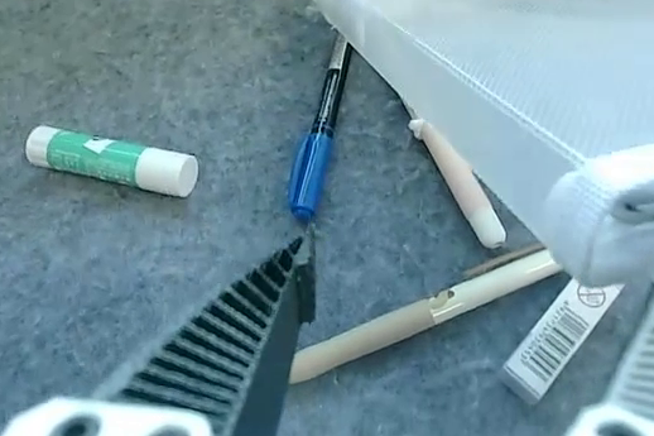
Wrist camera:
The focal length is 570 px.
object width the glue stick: 2.0 centimeters.
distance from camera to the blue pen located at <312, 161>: 26.7 centimeters.
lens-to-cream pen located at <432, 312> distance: 22.5 centimeters.
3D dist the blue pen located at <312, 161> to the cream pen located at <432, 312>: 8.7 centimeters.
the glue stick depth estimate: 27.3 centimeters.
